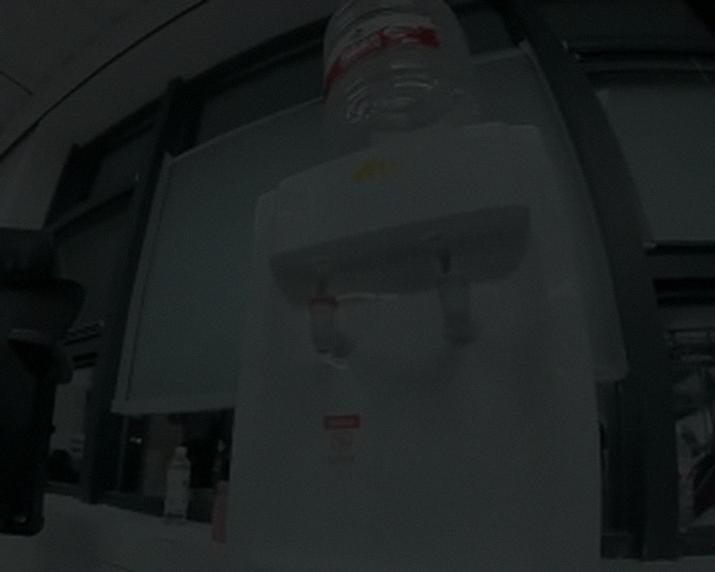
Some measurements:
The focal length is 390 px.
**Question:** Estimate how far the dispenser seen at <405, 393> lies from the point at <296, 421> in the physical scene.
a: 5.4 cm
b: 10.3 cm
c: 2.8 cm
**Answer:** b

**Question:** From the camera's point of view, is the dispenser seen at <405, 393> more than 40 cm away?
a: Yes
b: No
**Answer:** b

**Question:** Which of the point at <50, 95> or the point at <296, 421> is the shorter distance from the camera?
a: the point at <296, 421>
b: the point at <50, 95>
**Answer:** a

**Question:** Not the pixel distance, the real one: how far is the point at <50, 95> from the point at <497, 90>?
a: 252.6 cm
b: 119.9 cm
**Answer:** a

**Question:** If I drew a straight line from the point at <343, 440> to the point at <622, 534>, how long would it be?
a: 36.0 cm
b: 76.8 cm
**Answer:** b

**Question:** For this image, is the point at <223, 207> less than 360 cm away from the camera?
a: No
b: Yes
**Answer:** b

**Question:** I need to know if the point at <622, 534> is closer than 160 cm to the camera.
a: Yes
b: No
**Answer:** a

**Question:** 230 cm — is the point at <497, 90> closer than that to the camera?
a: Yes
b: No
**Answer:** a

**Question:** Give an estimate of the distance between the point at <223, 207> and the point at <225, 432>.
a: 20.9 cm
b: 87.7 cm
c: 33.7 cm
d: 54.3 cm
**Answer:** b

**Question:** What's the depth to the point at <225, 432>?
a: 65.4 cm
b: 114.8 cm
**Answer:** b

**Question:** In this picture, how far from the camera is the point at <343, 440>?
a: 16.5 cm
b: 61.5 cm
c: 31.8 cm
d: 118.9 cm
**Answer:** c

